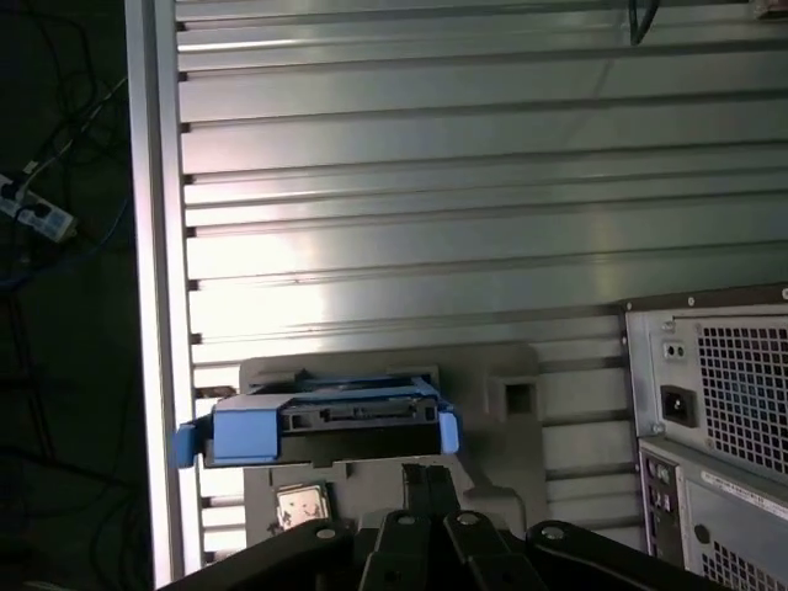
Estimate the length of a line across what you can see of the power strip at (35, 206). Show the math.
Real span ≈ 7.1 cm
Edge pixels: (25, 224), (41, 197)
Apparent span = sqrt((41 - 25)^2 + (224 - 197)^2) = 31 px
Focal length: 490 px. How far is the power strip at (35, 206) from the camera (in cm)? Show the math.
Distance from the camera = focal length * real span / apparent span = 490 * 7.1 / 31 = 112.2 cm
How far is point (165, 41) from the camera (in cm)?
36.3
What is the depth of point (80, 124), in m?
1.190
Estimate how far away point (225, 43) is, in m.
0.367
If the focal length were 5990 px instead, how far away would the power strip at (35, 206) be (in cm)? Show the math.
Distance from the camera = focal length * real span / apparent span = 5990 * 7.1 / 31 = 1371.9 cm
